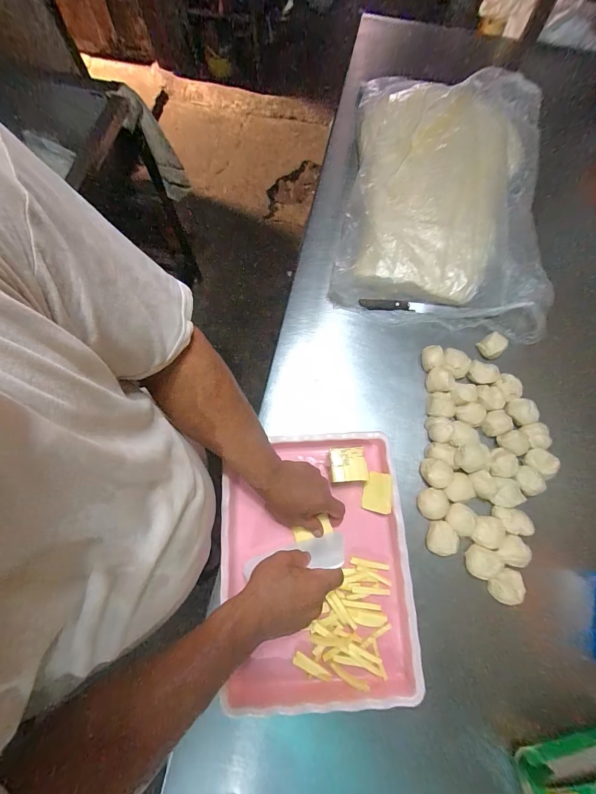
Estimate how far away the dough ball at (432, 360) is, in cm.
58.3
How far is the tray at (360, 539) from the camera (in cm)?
48.5
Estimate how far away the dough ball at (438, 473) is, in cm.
52.1
